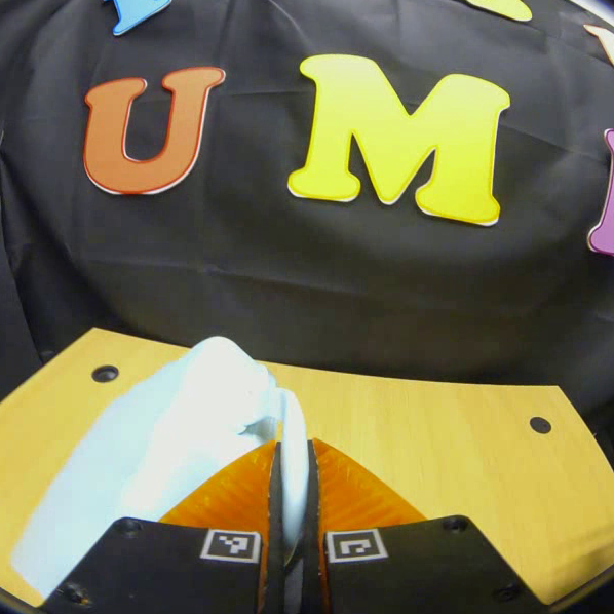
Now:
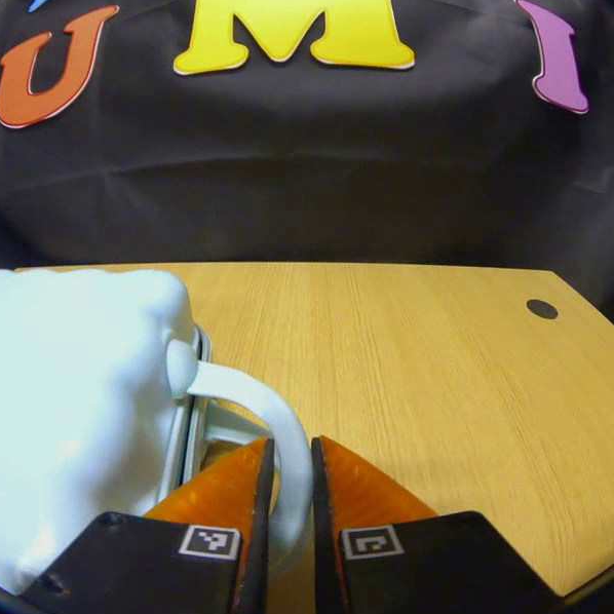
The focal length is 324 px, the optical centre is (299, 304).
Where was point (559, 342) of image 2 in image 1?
[546, 453]
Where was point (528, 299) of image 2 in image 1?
[532, 416]
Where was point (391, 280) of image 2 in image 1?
[435, 399]
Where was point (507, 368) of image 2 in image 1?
[504, 477]
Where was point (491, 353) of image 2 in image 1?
[496, 466]
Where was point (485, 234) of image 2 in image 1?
[511, 359]
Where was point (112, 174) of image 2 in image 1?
[212, 274]
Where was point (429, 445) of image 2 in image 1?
hidden
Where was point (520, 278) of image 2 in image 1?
[530, 395]
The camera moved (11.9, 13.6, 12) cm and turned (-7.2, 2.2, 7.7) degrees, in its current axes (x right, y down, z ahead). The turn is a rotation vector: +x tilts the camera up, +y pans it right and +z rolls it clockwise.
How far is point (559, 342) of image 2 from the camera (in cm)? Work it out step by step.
In image 1: (546, 453)
Lens distortion: too large to triangulate
Estimated depth ~ 31.7 cm
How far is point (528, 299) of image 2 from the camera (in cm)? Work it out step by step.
In image 1: (532, 416)
Lens distortion: too large to triangulate
Estimated depth ~ 40.8 cm
